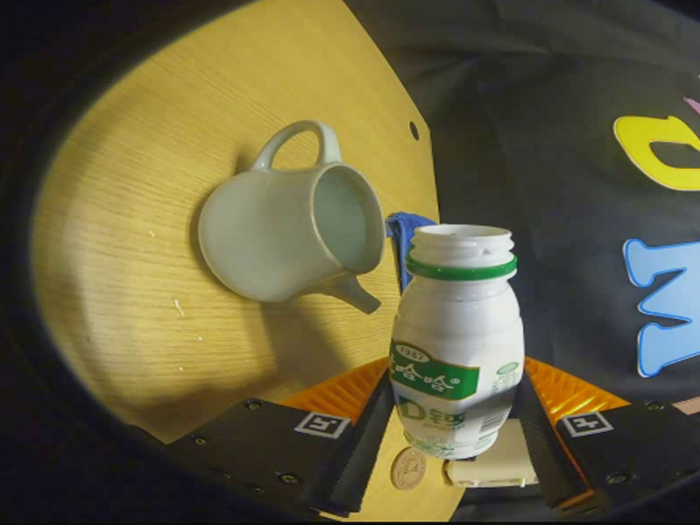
Q1. How far is the white bottle at [457, 322] from the spot at [566, 85]? (in cm) No need to be exact. Number only.
A1. 86

Q2. Tell me which of the spot at [618, 167] and the white bottle at [457, 322] is more distant from the lens.
A2. spot at [618, 167]

Q3. What is the distance between the spot at [394, 484] and the spot at [581, 394], measured point to point? (in cm) No need to be exact. Number only.
A3. 24

Q4. Estimate how far the spot at [489, 183] lies from the spot at [618, 167] in the physical scene. (in cm) No need to be exact. Number only.
A4. 30

Q5. i need the depth for the spot at [566, 85]
(in cm) No need to be exact. Number only.
A5. 48

